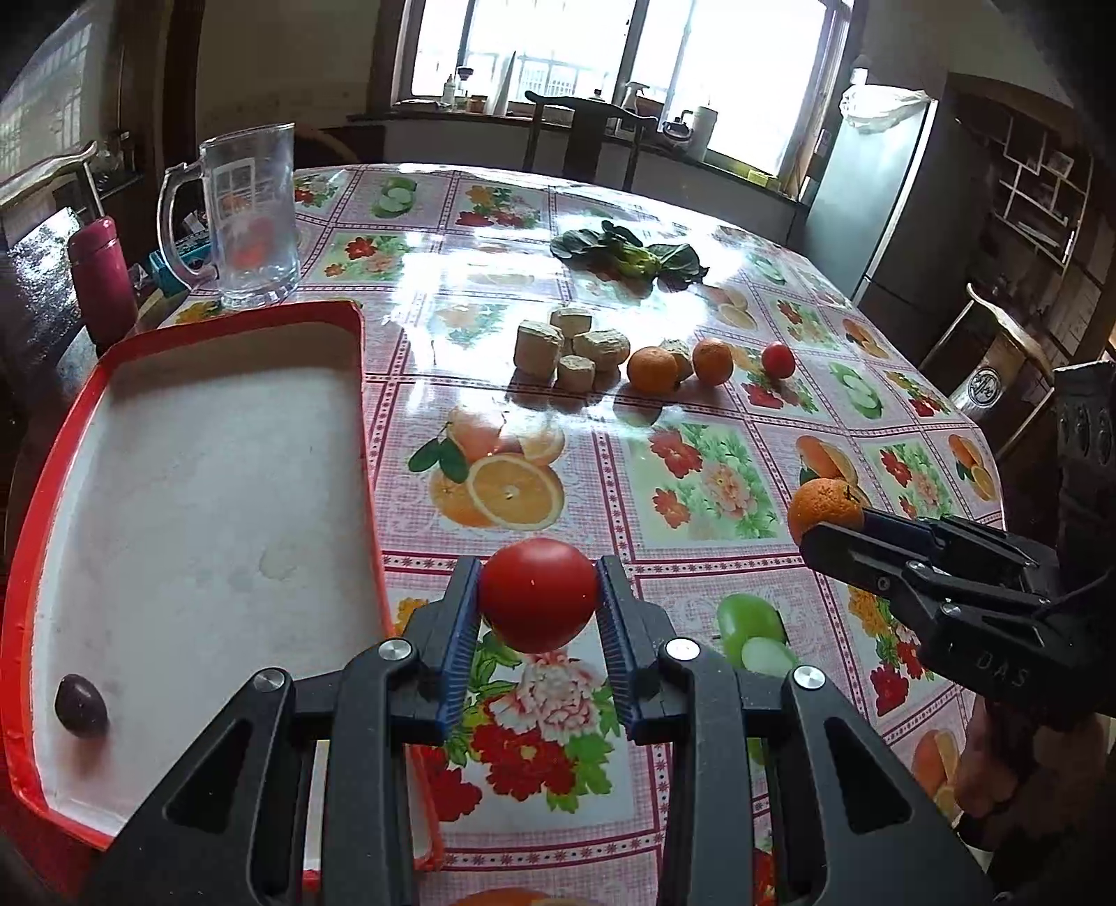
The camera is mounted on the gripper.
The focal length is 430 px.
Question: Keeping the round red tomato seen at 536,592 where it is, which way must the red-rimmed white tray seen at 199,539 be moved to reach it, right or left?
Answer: right

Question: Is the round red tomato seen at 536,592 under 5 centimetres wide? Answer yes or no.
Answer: yes

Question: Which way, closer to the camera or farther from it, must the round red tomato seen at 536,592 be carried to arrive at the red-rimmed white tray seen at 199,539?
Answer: farther

